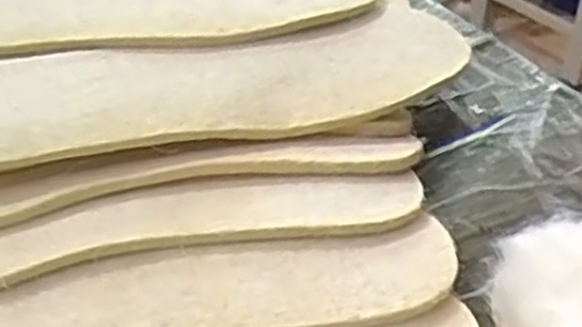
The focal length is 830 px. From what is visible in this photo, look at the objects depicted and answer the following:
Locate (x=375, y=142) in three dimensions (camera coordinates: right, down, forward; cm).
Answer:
(3.6, -0.9, 35.3)

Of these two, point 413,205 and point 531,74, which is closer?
point 413,205

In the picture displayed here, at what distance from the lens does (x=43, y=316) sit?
0.933ft

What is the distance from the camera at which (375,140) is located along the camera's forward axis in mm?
355

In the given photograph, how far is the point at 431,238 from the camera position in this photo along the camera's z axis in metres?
0.320

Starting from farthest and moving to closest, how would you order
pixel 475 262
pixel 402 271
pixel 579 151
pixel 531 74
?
pixel 531 74, pixel 579 151, pixel 475 262, pixel 402 271

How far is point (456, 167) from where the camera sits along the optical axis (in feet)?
1.257

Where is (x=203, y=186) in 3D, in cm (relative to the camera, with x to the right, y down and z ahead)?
(-3.5, 0.9, 33.0)

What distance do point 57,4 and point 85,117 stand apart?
83 mm

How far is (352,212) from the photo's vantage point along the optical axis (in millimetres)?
317

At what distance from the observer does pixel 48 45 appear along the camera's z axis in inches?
14.37

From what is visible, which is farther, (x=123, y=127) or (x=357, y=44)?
(x=357, y=44)

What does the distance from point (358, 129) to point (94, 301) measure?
5.29 inches

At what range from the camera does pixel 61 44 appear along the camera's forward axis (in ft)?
1.203

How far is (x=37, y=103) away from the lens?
337mm

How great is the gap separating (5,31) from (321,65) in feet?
0.475

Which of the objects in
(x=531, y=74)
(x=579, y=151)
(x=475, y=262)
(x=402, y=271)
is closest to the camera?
(x=402, y=271)

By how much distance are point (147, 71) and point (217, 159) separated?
58 millimetres

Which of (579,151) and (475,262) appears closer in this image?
(475,262)

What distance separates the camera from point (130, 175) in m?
0.327

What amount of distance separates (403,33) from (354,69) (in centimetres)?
5.5

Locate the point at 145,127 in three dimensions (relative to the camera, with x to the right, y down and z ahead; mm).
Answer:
(-59, -15, 333)

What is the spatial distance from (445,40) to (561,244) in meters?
0.136
